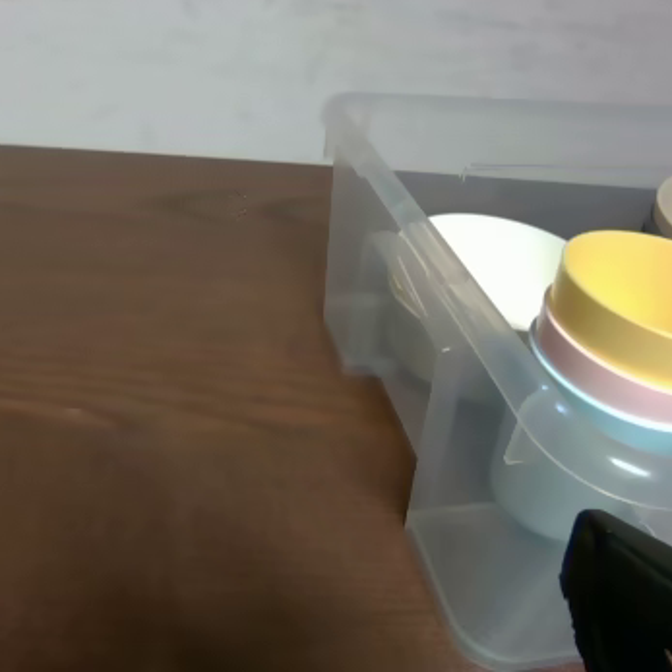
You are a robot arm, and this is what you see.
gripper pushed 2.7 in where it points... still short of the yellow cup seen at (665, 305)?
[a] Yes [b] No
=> [a]
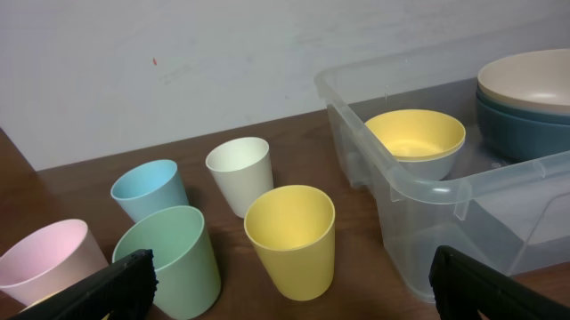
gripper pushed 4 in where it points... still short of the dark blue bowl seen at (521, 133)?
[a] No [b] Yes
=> [b]
